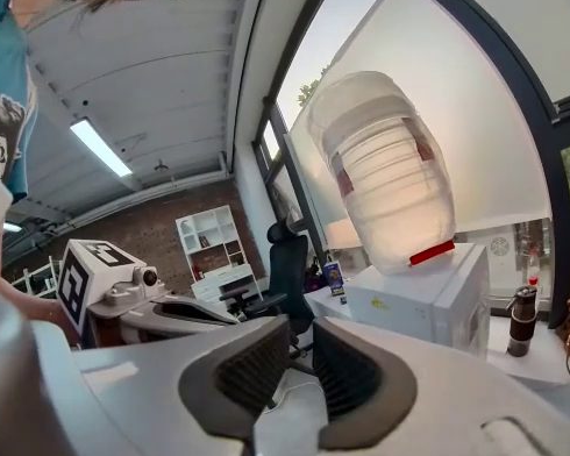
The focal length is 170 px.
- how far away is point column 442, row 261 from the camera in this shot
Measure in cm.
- ~30.1 cm
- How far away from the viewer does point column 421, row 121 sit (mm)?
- ~283 mm
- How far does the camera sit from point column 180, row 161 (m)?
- ~2.770 m
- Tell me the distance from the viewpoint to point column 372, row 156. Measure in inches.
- ~12.0 in
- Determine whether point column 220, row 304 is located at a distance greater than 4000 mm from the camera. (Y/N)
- N
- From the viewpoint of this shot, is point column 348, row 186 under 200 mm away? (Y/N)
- N
